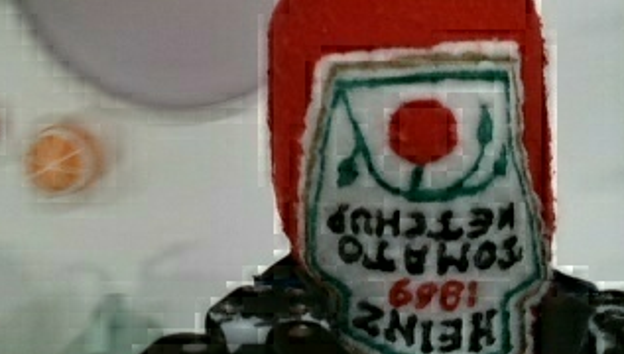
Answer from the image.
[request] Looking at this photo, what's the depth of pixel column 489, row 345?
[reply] Roughly 134 mm from the viewpoint.
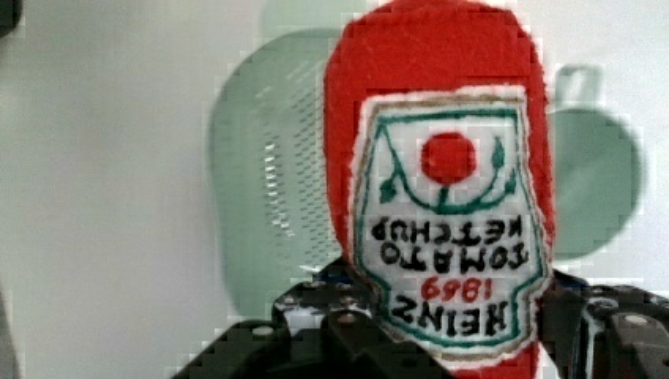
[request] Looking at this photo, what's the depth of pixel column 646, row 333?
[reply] Roughly 105 mm from the viewpoint.
